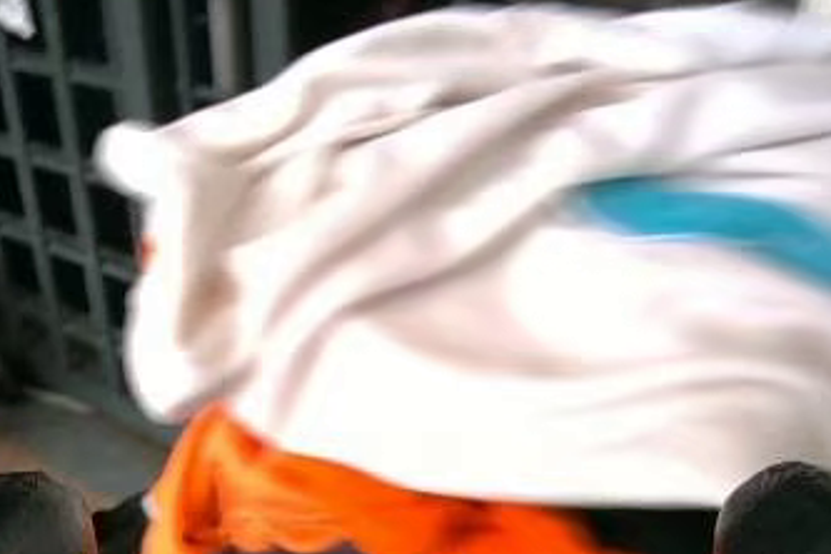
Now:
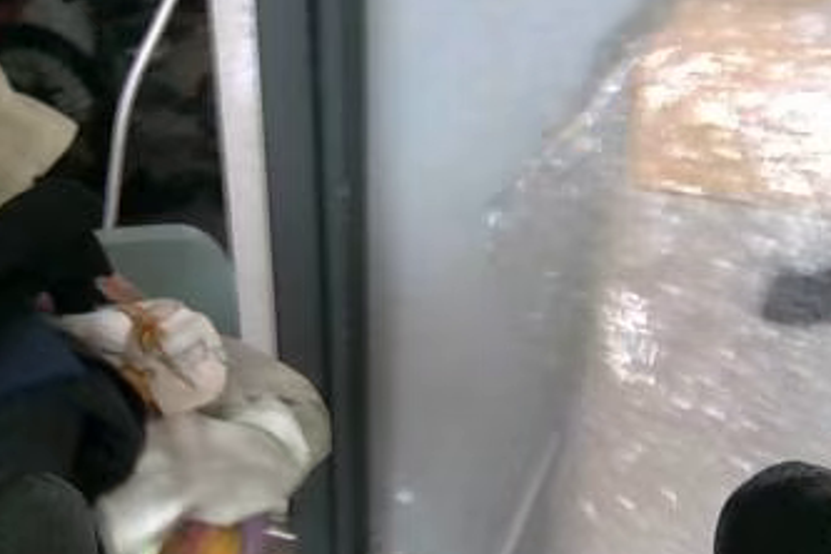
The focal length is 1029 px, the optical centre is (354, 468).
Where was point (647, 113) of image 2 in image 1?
out of view
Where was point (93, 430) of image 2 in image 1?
out of view
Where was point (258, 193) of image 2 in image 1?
hidden
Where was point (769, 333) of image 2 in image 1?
out of view
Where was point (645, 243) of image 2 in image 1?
out of view
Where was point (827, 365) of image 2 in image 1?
out of view
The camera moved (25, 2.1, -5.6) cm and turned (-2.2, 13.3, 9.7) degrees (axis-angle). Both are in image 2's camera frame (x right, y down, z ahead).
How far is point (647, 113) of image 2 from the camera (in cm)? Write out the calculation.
In image 1: out of view, so can't triangulate
Estimated depth ≈ 31.1 cm
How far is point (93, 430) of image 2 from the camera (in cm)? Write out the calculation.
In image 1: out of view, so can't triangulate
Estimated depth ≈ 41.4 cm
